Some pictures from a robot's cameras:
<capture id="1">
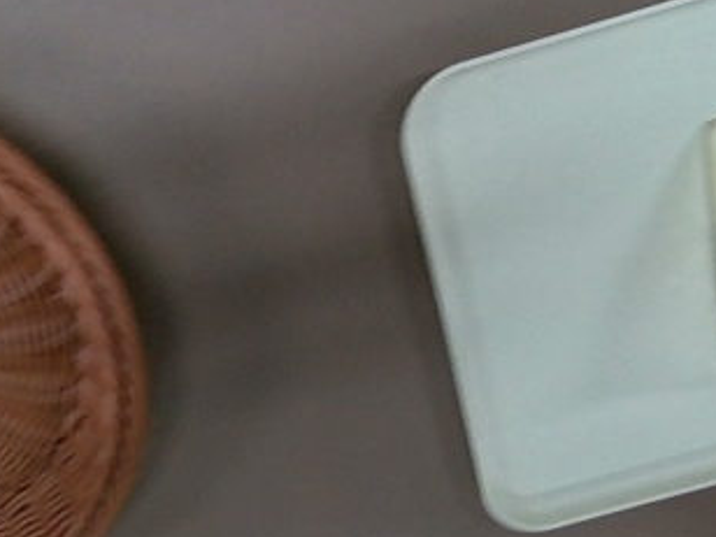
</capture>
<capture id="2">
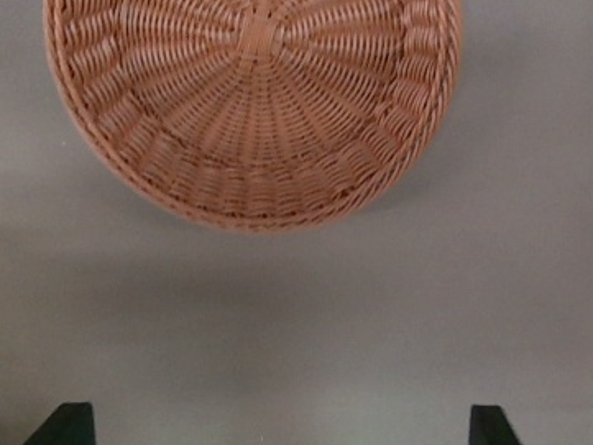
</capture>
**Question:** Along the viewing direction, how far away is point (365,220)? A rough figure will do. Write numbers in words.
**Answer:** Five hundred sixty-three millimetres.

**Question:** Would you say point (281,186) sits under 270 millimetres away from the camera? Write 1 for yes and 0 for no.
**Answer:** 0

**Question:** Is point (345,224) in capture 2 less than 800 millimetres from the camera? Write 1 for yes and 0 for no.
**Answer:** 1

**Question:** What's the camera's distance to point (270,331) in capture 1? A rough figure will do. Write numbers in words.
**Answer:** Four hundred seventy millimetres.

